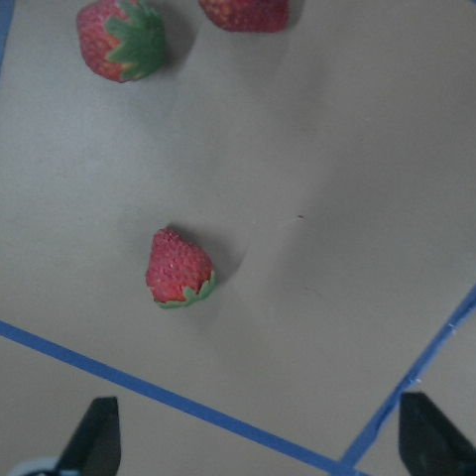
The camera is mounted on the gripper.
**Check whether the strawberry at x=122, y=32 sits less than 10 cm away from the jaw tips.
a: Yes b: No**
b

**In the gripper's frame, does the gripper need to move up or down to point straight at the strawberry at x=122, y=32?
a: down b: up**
b

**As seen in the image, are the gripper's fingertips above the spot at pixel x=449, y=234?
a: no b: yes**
a

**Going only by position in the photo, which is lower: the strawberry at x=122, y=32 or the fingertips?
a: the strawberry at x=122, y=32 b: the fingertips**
b

